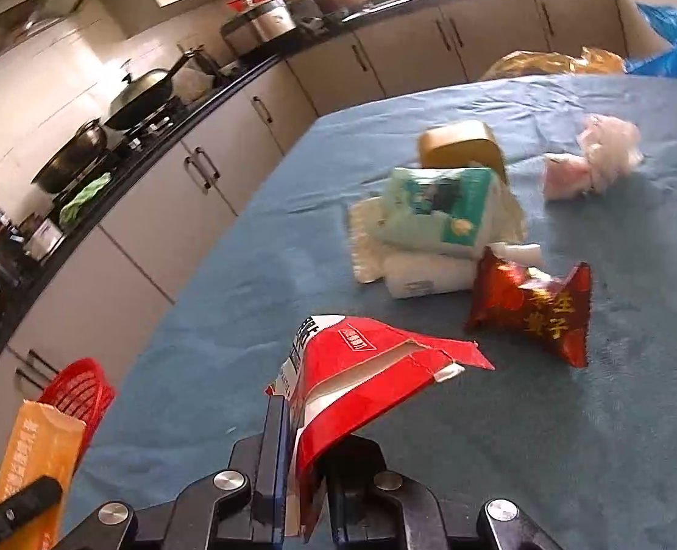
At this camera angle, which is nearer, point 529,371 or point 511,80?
point 529,371

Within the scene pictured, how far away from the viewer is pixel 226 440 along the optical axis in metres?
0.212

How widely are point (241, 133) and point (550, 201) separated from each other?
3.985 feet

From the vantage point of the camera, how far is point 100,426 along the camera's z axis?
267 mm

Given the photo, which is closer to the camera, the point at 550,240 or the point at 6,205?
the point at 550,240

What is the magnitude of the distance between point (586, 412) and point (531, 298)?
6.3 centimetres

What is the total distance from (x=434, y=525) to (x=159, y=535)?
5.6 centimetres

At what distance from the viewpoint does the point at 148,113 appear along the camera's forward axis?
45.82 inches

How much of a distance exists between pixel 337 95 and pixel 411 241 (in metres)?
1.534

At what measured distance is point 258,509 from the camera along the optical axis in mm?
66

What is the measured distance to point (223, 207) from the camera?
1182 millimetres

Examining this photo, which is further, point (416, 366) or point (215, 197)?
point (215, 197)

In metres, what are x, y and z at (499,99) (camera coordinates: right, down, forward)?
(0.200, -0.217, 0.393)

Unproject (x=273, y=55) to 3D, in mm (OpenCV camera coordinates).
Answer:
(-255, -961, 1409)

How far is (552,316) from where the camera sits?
16.0 centimetres

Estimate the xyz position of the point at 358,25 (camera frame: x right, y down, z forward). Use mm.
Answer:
(107, -1008, 1262)

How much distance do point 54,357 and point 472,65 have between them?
1.647 m

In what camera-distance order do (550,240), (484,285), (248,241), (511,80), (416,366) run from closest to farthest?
(416,366)
(484,285)
(550,240)
(248,241)
(511,80)

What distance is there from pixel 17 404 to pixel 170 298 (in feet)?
1.738

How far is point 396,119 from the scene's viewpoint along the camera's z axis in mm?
457

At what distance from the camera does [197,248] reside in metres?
1.087

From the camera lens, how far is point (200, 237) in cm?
109.8

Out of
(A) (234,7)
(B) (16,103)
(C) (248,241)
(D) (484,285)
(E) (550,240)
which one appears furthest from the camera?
(A) (234,7)
